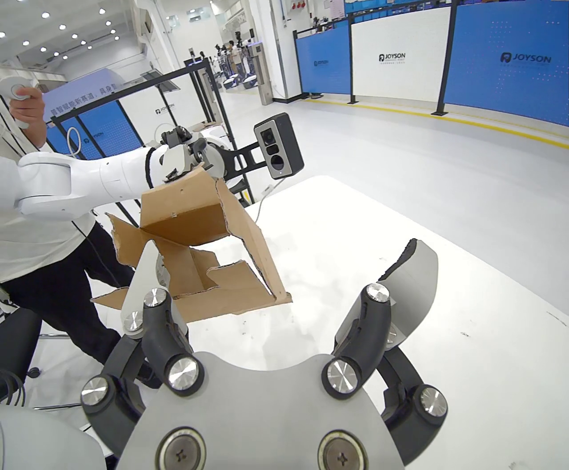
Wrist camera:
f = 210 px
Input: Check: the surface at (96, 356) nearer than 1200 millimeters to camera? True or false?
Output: True.
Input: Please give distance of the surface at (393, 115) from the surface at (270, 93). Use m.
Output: 2.541 meters.
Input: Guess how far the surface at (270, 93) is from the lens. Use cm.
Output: 414.6 centimeters.
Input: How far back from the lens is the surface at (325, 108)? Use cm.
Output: 341.9 centimeters.
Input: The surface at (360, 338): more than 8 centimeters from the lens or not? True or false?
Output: False.
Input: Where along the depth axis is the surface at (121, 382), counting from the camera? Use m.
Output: 0.070 meters.
